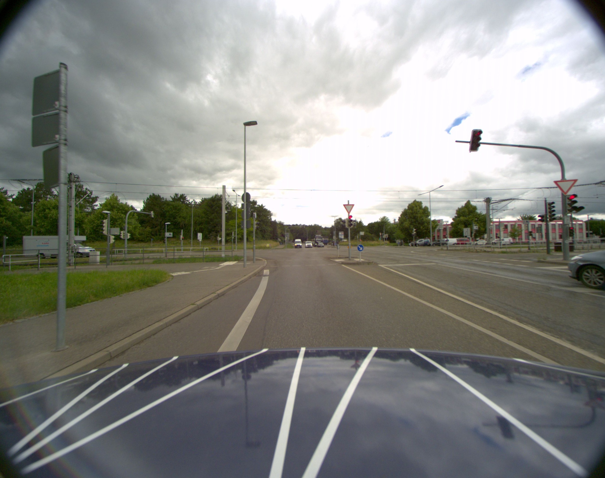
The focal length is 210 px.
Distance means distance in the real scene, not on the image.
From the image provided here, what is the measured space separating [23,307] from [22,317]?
13.4 inches

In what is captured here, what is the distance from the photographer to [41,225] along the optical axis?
33294 millimetres

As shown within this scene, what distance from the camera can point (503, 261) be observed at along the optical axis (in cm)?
1248

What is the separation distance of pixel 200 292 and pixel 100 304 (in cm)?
242

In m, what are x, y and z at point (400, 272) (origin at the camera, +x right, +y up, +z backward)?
(4.51, -1.43, -9.88)

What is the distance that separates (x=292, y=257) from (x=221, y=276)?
12.1 metres

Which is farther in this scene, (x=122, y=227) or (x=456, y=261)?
(x=122, y=227)

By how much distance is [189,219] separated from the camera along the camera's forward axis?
61.4 m

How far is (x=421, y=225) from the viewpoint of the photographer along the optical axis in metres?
57.2

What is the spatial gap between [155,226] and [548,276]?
247 ft

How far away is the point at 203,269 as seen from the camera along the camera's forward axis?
1285 centimetres

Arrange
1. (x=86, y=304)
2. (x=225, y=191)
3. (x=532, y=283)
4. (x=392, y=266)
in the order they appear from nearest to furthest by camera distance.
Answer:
(x=86, y=304) < (x=532, y=283) < (x=392, y=266) < (x=225, y=191)

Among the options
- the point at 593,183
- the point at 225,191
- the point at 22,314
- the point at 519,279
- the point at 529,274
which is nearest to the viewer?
the point at 22,314

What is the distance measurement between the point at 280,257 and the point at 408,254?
43.7 ft

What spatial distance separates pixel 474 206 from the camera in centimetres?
5807

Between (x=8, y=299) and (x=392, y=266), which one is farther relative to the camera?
(x=392, y=266)

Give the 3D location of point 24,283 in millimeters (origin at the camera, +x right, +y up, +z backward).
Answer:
(-9830, -1497, -7489)

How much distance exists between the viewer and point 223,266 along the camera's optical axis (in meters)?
14.3

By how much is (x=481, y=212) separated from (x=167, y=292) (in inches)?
2946

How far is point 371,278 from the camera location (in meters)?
8.64

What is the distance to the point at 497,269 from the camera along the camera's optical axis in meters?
9.57

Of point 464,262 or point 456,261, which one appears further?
point 456,261

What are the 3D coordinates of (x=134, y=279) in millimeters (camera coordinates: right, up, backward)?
(-6336, -1423, -7954)
